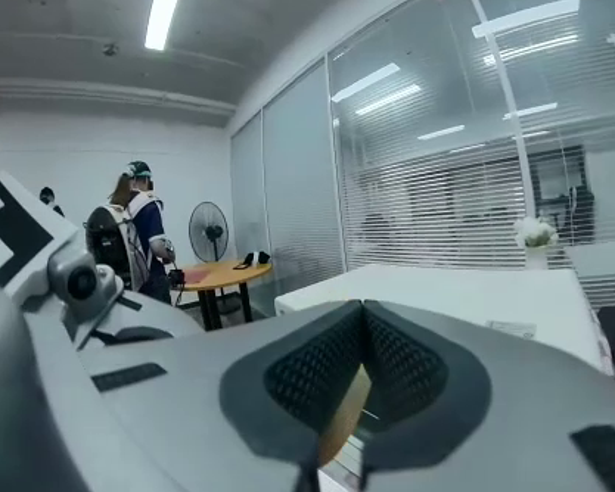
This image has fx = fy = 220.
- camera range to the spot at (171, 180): 286.8 cm
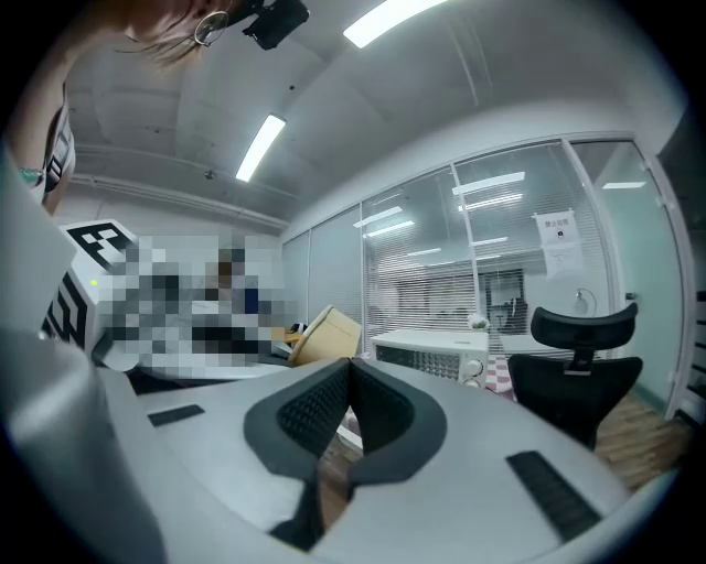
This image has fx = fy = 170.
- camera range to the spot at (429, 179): 137.9 cm
